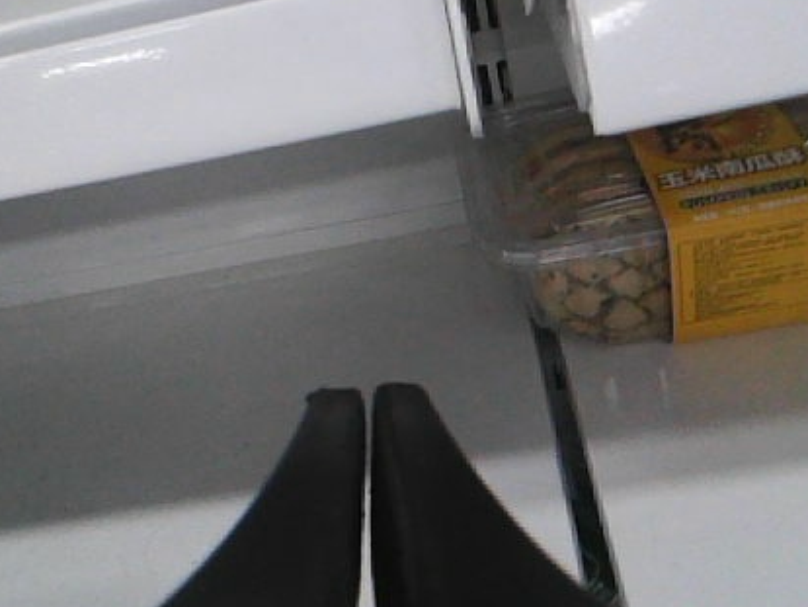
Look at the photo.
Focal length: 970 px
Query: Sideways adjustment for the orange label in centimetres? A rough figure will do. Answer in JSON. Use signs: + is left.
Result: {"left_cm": -16}
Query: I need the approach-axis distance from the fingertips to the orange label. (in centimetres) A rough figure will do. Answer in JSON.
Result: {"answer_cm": 29}
